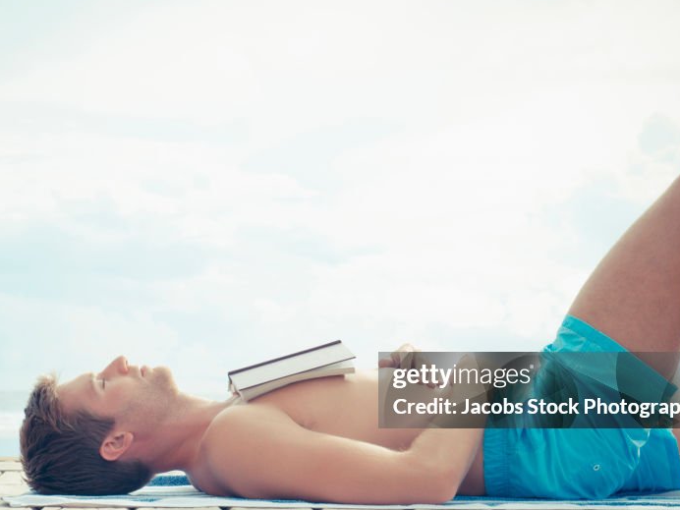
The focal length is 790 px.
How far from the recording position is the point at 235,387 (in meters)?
2.74

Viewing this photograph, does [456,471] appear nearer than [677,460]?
Yes

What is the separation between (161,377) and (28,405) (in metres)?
0.50

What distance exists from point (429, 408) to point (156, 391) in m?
0.97

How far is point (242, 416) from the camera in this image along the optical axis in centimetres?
254

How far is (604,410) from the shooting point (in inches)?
110

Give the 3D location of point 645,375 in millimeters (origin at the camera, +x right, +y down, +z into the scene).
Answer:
(1043, 417, 2801)

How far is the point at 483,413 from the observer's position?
262 centimetres

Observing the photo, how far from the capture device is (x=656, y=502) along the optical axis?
262 cm

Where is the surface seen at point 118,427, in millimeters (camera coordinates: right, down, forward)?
(-786, 615, 2751)

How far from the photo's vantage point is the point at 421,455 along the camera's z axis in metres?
2.42

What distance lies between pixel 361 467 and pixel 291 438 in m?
0.23

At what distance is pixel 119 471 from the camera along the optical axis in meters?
2.80

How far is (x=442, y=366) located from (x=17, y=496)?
1.52m

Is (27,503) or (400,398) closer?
(27,503)

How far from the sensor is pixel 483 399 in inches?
104

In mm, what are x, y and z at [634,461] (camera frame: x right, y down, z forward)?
(1017, 718, 2817)

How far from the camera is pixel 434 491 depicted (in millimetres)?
2399

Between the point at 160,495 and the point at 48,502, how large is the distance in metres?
0.50

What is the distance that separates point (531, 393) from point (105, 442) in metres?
1.52
